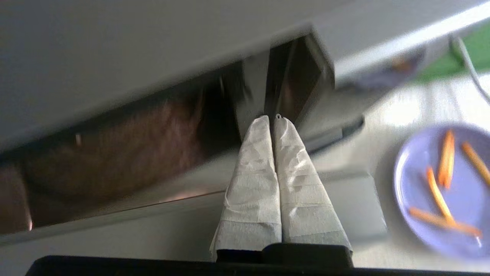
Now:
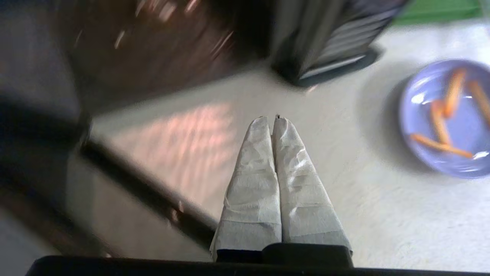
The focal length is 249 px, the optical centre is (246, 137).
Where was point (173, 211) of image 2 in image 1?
out of view
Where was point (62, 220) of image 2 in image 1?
out of view
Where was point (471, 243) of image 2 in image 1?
out of view
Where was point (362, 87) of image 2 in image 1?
[349, 160]
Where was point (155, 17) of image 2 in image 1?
hidden
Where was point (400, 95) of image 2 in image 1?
[392, 165]
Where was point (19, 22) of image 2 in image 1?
out of view
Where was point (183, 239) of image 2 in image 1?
out of view
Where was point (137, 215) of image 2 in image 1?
out of view
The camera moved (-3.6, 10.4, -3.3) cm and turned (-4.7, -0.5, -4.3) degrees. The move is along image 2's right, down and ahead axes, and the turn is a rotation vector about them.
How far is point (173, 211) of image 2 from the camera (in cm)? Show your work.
Match in image 1: out of view, so can't triangulate
Estimated depth: about 40.6 cm
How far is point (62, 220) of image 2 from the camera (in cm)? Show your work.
Match in image 1: out of view, so can't triangulate
Estimated depth: about 40.3 cm
